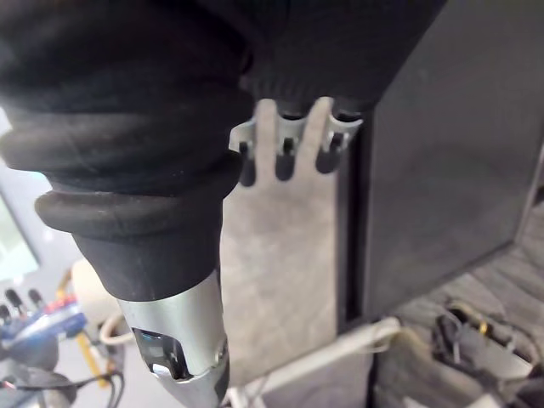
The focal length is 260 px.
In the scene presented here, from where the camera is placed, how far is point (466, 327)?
2.328 ft

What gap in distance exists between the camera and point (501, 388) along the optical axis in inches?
24.73

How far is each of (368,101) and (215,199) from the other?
6.4cm

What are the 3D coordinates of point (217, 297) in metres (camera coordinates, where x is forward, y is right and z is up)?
(0.083, -0.016, -0.028)

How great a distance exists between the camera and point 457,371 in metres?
0.77

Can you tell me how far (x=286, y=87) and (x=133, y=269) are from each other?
2.60 inches

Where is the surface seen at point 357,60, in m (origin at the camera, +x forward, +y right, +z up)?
(0.068, 0.024, 0.041)

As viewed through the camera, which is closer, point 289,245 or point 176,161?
point 176,161

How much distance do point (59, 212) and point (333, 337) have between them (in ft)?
1.19

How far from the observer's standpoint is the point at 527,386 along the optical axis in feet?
1.91

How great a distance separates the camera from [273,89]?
0.08 m

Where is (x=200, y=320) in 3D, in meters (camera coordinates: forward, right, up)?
(0.079, -0.020, -0.033)

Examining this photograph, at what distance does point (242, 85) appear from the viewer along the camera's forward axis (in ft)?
0.22

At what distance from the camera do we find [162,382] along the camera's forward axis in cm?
8.8

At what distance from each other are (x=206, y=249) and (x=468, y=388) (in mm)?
1106

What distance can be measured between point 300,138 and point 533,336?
81.8cm

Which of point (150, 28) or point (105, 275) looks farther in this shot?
point (105, 275)

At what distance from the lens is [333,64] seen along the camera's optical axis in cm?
6.8

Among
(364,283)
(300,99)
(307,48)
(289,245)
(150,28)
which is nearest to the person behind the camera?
(150,28)

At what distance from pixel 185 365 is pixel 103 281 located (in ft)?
0.13

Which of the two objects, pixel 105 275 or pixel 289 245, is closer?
pixel 105 275

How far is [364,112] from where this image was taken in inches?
4.05

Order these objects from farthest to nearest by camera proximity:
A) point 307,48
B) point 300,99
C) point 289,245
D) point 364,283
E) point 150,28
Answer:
point 364,283 → point 289,245 → point 300,99 → point 307,48 → point 150,28
